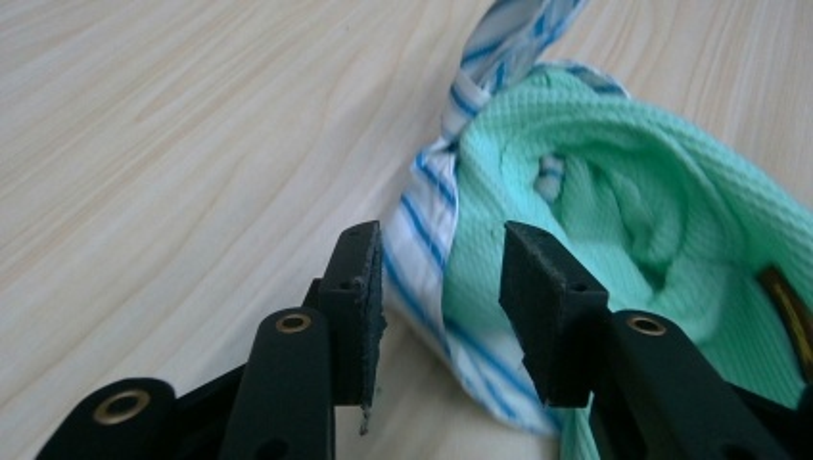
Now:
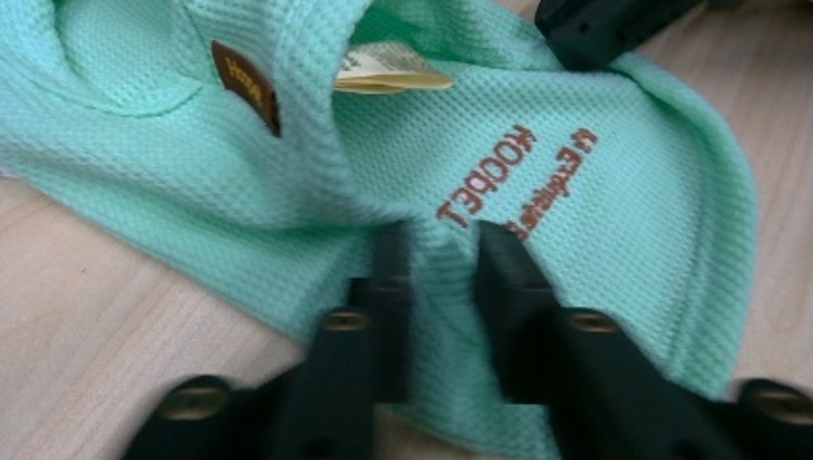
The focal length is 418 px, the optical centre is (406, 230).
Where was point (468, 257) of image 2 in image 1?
out of view
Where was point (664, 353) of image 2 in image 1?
out of view
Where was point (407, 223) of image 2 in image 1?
out of view
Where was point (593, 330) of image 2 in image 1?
on the gripper
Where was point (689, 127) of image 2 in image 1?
out of view
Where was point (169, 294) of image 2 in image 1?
out of view
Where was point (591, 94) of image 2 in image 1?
out of view
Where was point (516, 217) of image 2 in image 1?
out of view
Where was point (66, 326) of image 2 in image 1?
out of view
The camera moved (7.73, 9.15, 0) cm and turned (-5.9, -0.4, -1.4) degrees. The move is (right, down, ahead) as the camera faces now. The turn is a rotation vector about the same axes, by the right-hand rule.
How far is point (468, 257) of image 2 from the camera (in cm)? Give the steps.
Match in image 1: out of view, so can't triangulate
Depth ≈ 9.9 cm
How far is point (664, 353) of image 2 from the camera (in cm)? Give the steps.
Match in image 1: out of view, so can't triangulate
Depth ≈ 9.6 cm
